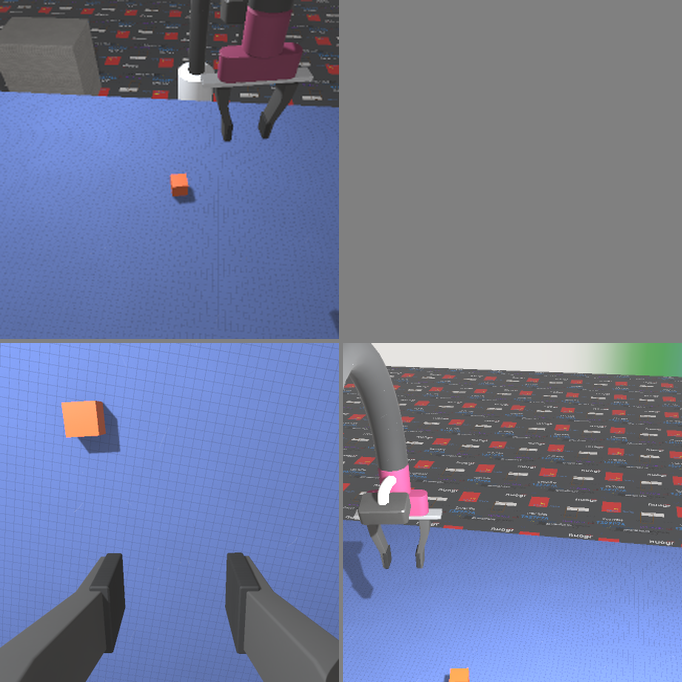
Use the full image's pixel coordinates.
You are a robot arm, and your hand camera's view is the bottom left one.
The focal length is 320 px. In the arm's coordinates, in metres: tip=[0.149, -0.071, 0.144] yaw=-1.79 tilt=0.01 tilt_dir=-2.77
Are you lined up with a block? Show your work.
Block: at (84, 418)
Spot straight below the gripper: (174, 483)
Offset right in the picture ~ -0.074 m
Offset up in the picture ~ 0.061 m
Picture right, in the arm's axes = (cos(yaw), sin(yaw)) = (cos(-1.79), sin(-1.79)) = (-0.217, -0.976)
Picture up, in the arm's axes = (-sin(yaw), cos(yaw)) = (0.976, -0.217)
Move = offset right * picture right + offset up * picture up = -0.074 * (-0.217, -0.976) + 0.061 * (0.976, -0.217) = (0.076, 0.059) m
Goal = tip + move = (0.149, -0.071) + (0.076, 0.059) = (0.225, -0.012) m
Length of the move = sqrt(0.076**2 + 0.059**2) = 0.096 m
Lined up (within 0.02 m)? 0.096 >= 0.02, so no
